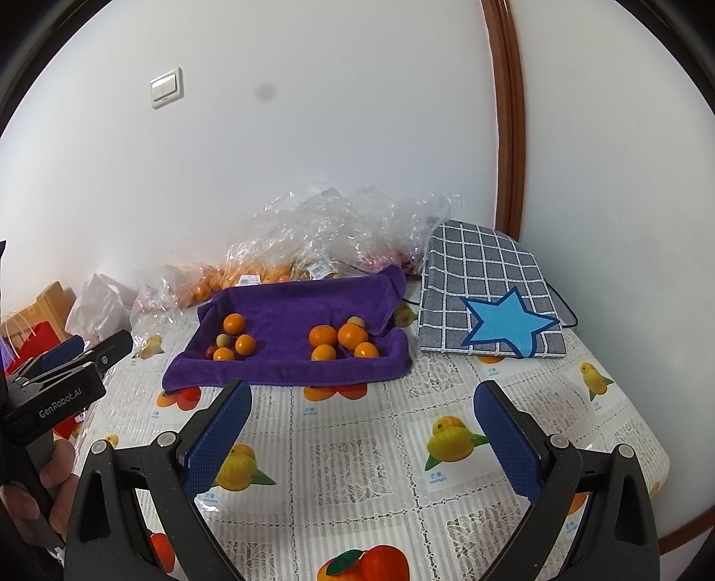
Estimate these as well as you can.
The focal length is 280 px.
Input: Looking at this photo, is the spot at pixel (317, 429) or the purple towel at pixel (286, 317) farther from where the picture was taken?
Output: the purple towel at pixel (286, 317)
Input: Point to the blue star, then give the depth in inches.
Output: (486, 304), 16.8 inches
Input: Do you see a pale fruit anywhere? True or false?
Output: true
